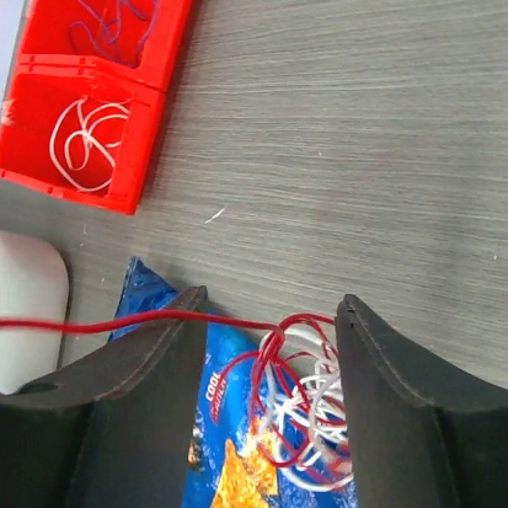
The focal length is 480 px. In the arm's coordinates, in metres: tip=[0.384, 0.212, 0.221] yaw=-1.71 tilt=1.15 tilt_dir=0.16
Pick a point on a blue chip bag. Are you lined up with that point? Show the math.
Blue chip bag: pixel (240, 497)
Where the gripper would land if it went straight down: (441, 321)
Gap right in the image ≈ -0.148 m
Gap up in the image ≈ -0.130 m
Image right, in the arm's axes = (cos(yaw), sin(yaw)) = (cos(-1.71), sin(-1.71)) = (-0.139, -0.990)
Image up, in the arm's axes = (-sin(yaw), cos(yaw)) = (0.990, -0.139)
Move = gap right × image right + gap up × image up = -0.148 × (-0.139, -0.990) + (-0.130) × (0.990, -0.139) = (-0.108, 0.165) m
New position = tip + move = (0.384, 0.212) + (-0.108, 0.165) = (0.276, 0.377) m
Distance to move = √((-0.108)² + 0.165²) = 0.197 m
Lined up (within 0.02 m)? 0.197 ≥ 0.02, so no
